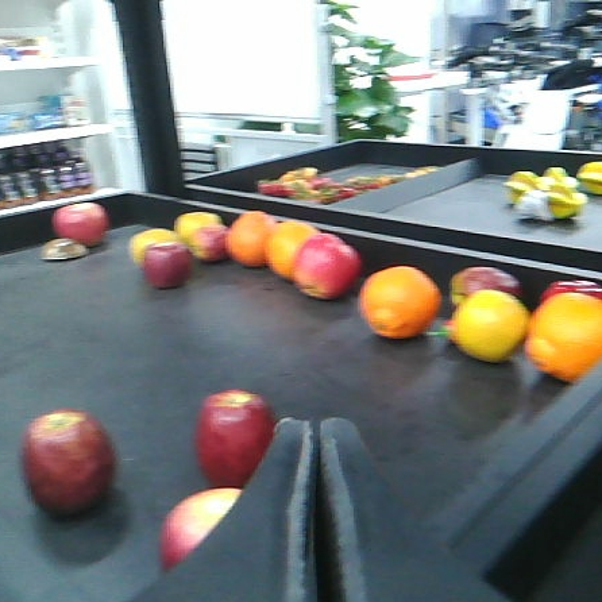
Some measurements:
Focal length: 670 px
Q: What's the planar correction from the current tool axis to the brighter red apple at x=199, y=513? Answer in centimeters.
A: 7.2 cm to the left, 21.5 cm down
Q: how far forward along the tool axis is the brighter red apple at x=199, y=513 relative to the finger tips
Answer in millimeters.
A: 258 mm
